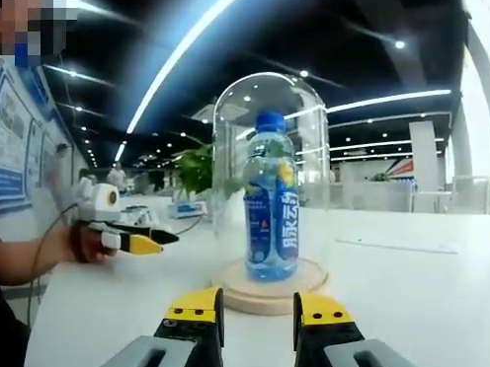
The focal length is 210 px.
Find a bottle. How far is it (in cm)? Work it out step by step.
Location: (269, 174)
Opposite edges: (244, 197), (297, 195)
Apparent size = √((297 − 244)² + (197 − 195)²) = 53 px
True size ≈ 6.3 cm
Depth = focal length × true size / apparent size = 210 × 6.3 / 53 = 25.0 cm
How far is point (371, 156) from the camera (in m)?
4.69
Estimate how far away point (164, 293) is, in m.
0.23
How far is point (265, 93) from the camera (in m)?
0.23
